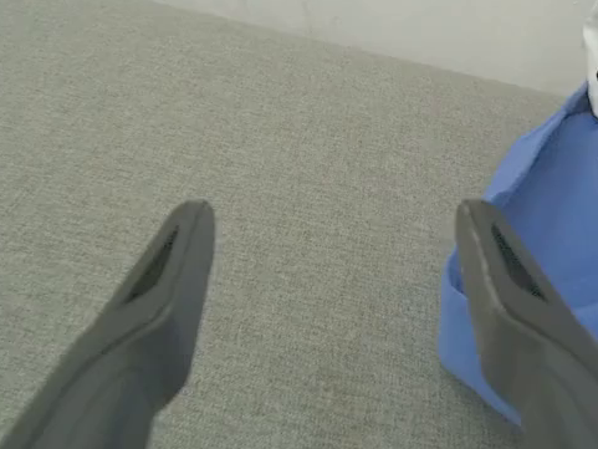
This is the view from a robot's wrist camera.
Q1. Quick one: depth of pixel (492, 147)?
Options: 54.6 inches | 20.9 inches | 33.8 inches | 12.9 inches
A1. 12.9 inches

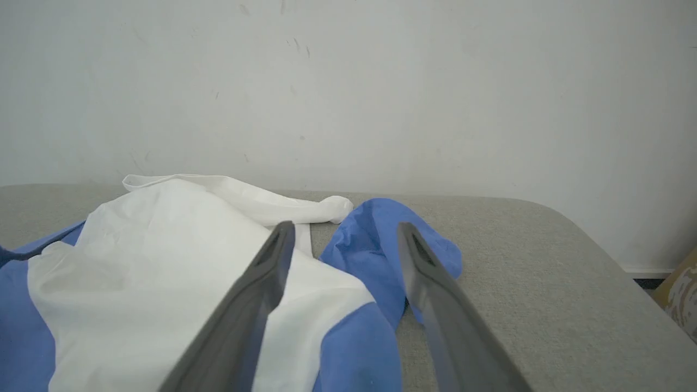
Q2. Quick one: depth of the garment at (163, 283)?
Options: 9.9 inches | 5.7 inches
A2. 9.9 inches

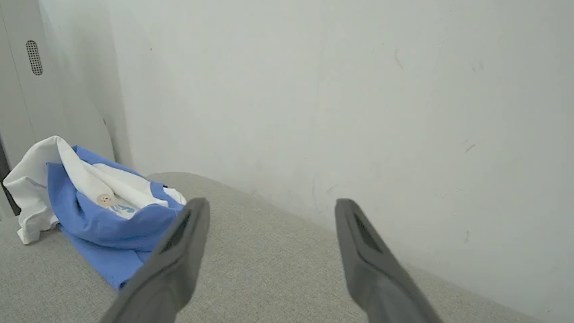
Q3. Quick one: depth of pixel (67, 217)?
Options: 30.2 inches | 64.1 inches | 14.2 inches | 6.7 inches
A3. 14.2 inches

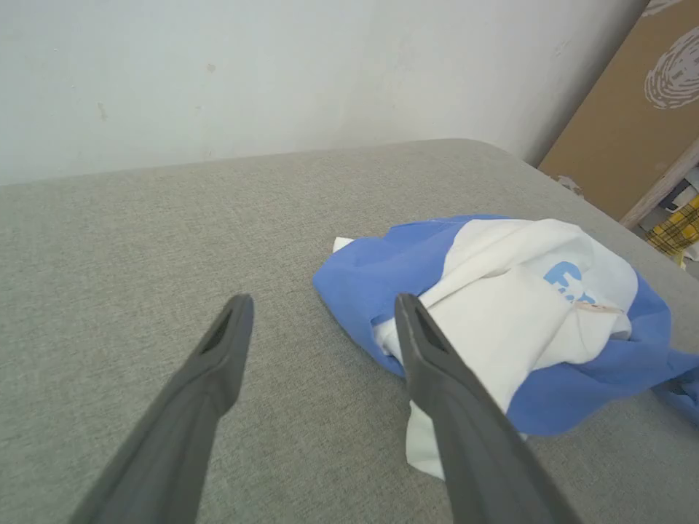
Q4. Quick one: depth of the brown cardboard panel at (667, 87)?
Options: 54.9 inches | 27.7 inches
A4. 27.7 inches

